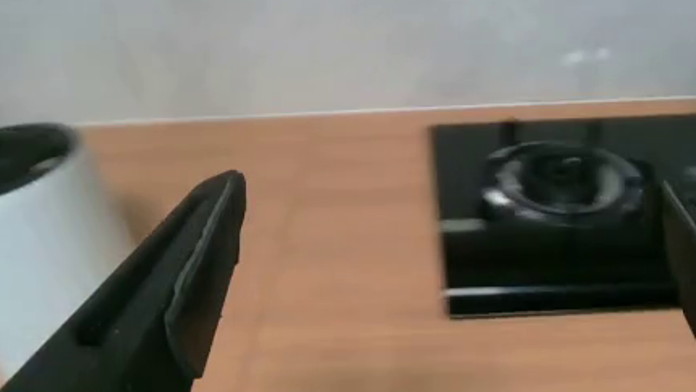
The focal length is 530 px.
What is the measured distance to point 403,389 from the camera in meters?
0.485

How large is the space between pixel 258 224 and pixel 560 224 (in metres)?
0.392

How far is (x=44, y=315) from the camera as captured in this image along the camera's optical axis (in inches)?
19.27

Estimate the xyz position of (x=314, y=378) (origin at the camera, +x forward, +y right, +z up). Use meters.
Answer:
(0.503, -0.030, -0.172)

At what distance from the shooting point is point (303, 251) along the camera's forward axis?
65.6 centimetres

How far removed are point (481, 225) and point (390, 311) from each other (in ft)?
0.589

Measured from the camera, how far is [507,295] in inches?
22.14

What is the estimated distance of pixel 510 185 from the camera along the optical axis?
2.370ft

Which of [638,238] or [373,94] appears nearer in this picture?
[638,238]

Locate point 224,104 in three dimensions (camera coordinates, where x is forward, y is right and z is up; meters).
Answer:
(1.023, -0.228, 0.171)

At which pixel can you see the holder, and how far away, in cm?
(5, 242), 44.8 cm

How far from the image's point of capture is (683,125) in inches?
32.29

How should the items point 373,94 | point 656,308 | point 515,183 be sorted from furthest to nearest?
point 373,94, point 515,183, point 656,308

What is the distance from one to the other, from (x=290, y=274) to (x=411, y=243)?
15.0 centimetres

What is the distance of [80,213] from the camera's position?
49.3cm

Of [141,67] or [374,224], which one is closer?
[374,224]

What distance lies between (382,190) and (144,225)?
1.036ft

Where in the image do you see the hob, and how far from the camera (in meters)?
(573,219), 0.653 meters

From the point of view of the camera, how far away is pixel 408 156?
2.696 ft
